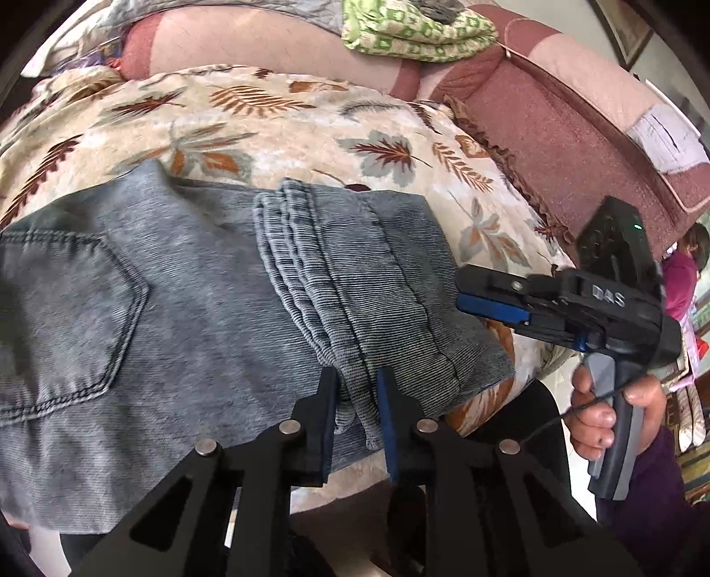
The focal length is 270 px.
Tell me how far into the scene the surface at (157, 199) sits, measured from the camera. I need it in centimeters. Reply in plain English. Depth: 13.0cm.
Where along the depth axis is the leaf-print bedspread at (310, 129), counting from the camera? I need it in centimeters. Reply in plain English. It's roughly 29.7cm from the lens.
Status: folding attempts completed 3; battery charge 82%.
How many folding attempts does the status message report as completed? 3 attempts
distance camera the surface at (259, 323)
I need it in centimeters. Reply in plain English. Somewhere near 14.3cm.
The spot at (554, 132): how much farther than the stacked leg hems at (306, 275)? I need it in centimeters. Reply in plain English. That's about 29.6cm.
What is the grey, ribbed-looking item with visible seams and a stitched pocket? A pair of trousers
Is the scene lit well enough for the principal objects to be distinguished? Yes, the scene is bright enough for the principal objects to be seen clearly.
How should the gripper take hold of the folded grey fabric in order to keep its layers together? It should close gently around all of the stacked layers and lift them slowly together.
